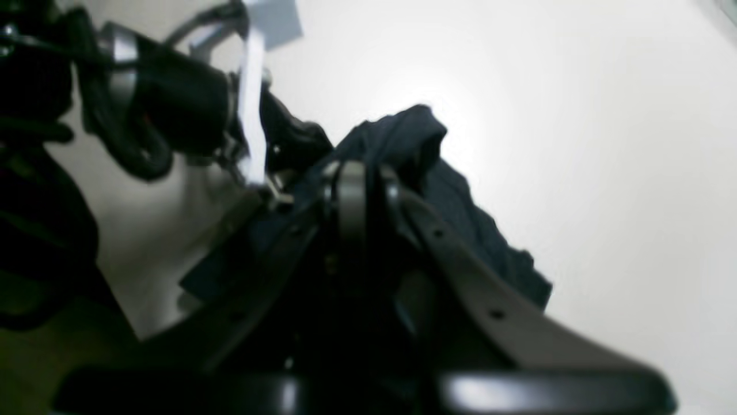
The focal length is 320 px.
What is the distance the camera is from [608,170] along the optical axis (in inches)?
11.04

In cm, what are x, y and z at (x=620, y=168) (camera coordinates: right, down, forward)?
(22.6, -3.5, 28.2)

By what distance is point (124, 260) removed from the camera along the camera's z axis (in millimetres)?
263

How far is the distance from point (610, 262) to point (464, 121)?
0.169 meters

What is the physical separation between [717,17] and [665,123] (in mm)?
174

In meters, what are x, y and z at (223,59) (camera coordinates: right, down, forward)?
(-0.147, -0.149, 0.317)

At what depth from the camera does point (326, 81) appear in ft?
0.975

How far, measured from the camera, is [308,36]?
1.019 ft

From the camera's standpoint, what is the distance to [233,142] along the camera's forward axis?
0.173m

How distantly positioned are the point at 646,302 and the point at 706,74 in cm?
25.6

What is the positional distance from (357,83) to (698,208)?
1.066ft

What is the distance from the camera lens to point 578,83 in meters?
0.306

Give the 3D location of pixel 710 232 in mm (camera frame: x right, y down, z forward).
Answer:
(295, 21, 269)

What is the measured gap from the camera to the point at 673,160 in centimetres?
28.7

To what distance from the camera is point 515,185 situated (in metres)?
0.274

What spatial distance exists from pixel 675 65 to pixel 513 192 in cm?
23.6

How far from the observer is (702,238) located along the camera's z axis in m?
0.267

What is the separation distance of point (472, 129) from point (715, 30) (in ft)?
1.033
